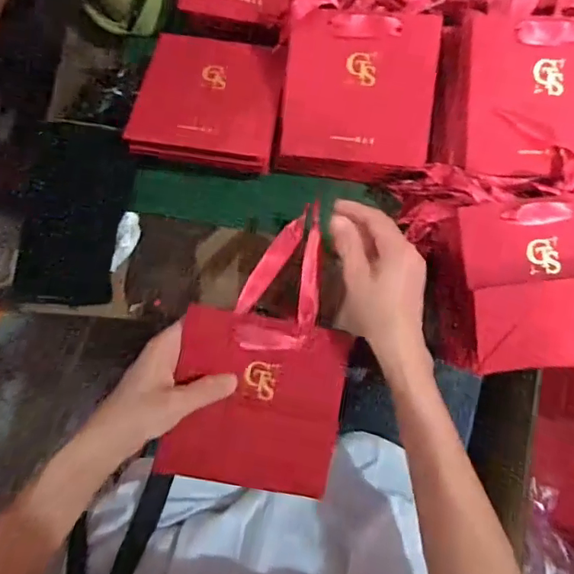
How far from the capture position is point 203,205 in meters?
0.540

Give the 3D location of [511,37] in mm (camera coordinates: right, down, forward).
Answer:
(194, -216, 405)

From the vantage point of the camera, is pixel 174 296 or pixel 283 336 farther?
pixel 174 296

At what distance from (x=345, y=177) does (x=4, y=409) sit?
97.4 centimetres

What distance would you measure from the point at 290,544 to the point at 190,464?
0.133 metres

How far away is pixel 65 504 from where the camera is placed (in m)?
0.405

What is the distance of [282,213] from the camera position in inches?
20.64

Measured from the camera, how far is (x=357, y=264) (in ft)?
1.338

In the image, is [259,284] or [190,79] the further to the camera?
[190,79]

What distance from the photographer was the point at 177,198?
53.8 centimetres

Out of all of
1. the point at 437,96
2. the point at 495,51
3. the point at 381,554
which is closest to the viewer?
the point at 495,51

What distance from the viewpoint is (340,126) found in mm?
467

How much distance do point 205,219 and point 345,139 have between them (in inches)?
6.89

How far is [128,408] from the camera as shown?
41.6 centimetres

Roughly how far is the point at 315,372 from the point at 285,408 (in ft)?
0.125

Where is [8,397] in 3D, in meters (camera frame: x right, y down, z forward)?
(-0.576, 0.218, 1.124)

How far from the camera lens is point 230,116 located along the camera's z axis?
1.671 ft

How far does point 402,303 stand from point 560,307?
0.509 feet

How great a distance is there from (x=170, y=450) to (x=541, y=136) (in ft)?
1.351

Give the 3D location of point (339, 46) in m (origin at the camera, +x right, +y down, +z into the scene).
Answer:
(0.050, -0.226, 0.447)

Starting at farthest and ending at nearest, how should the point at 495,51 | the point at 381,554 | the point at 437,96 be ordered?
the point at 381,554 > the point at 437,96 > the point at 495,51

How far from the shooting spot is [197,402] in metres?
0.429

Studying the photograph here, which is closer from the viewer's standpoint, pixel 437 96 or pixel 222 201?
pixel 437 96
